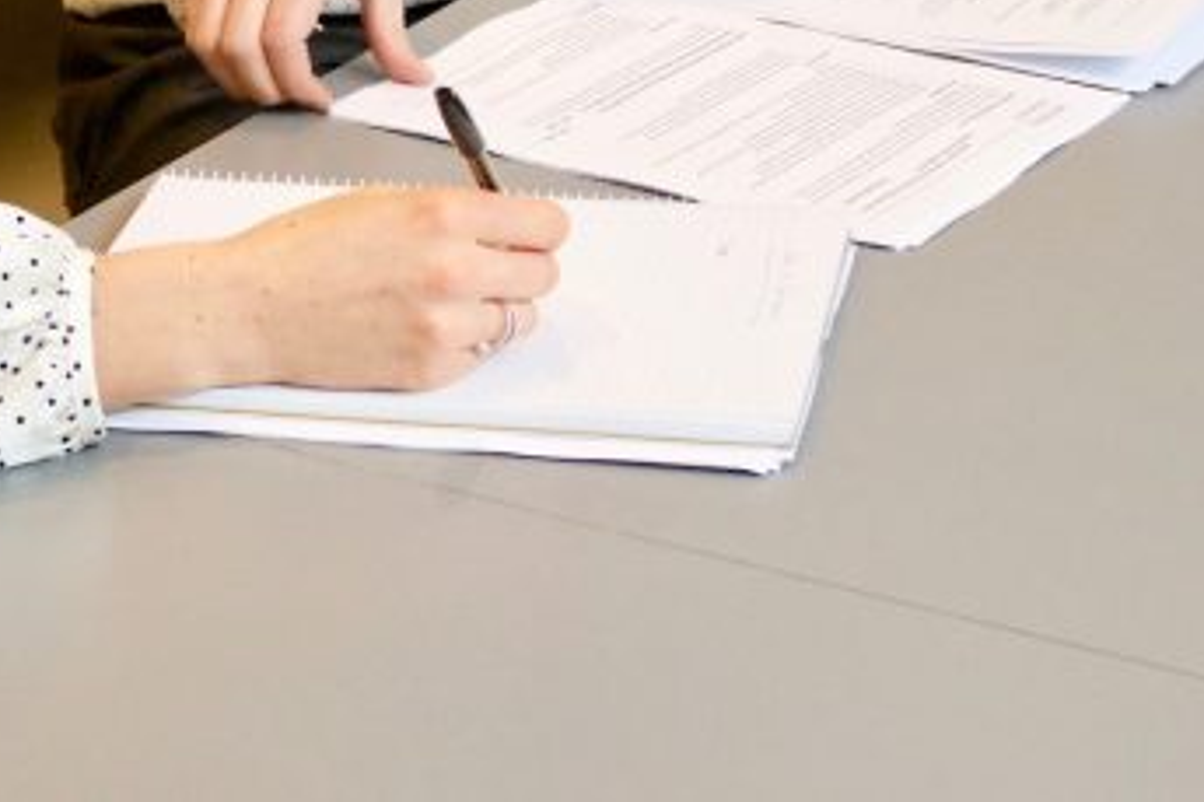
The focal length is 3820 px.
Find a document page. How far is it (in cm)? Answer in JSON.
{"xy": [743, 110], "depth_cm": 129.3}
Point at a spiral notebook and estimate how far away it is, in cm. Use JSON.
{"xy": [593, 348], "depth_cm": 112.8}
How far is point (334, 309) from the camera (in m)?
1.110
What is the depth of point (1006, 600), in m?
1.026
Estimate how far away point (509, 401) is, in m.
1.105
